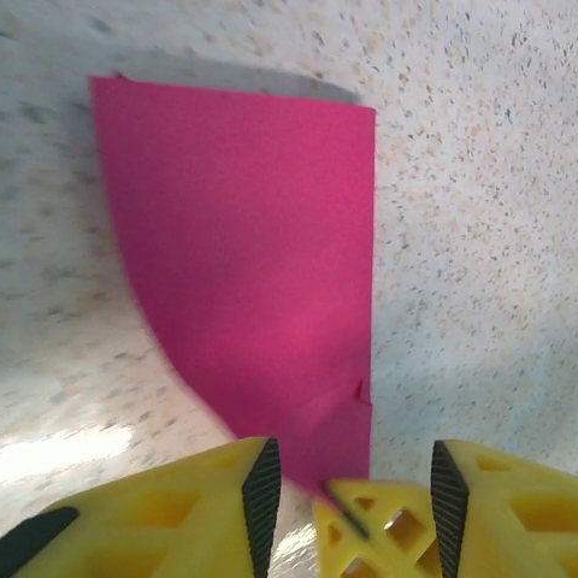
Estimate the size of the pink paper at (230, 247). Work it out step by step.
Actual span ~ 10.1 cm
Opposite edges: (229, 426), (232, 93)
Span in pixels = sqrt((232 - 229)**2 + (426 - 93)**2) = 333 px
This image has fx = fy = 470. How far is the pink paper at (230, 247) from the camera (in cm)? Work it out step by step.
Depth = focal length * actual span / span in pixels = 470 * 10.1 / 333 = 14.3 cm
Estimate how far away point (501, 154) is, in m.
0.22
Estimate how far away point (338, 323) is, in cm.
17.3
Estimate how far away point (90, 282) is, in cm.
11.8
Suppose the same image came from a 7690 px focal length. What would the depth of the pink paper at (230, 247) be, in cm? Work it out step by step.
Depth = focal length * actual span / span in pixels = 7690 * 10.1 / 333 = 233.2 cm
